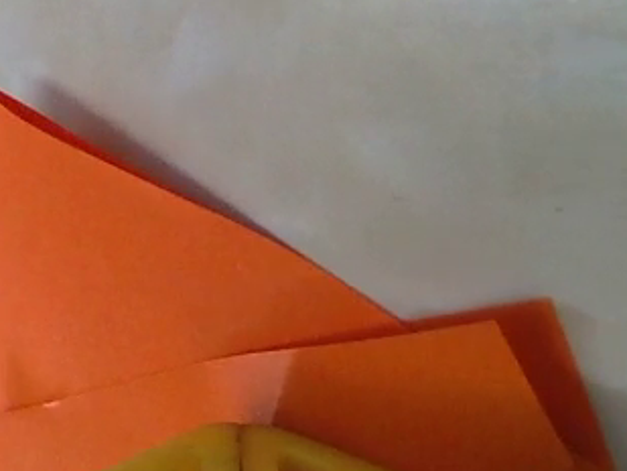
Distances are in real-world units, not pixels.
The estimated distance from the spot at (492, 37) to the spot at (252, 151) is 3.0 centimetres.
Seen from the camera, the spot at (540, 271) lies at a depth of 6.9 centimetres.
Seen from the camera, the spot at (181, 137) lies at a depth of 9.1 centimetres.
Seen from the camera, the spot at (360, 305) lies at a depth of 8.1 centimetres.
